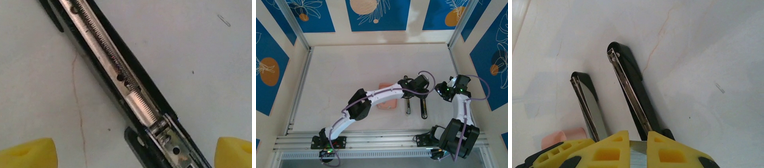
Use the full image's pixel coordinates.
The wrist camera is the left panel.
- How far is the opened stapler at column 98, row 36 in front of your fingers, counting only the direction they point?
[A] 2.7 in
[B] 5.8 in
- A
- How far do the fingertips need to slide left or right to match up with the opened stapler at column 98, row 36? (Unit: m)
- left by 0.020 m
